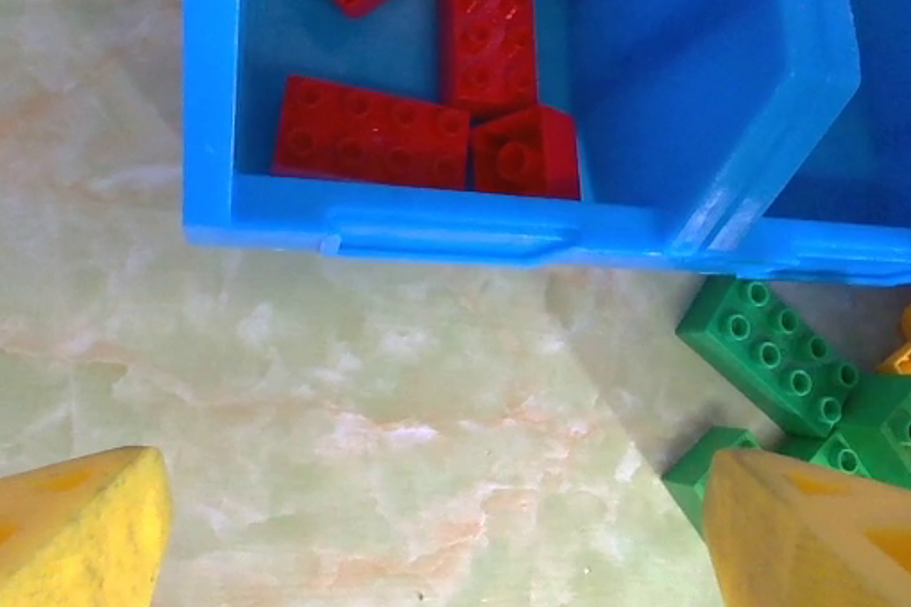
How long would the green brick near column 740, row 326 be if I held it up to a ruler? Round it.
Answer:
about 7 centimeters
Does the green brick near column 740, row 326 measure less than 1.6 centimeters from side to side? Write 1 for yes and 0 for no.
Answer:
0
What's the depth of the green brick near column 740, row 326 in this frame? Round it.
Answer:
about 26 centimeters
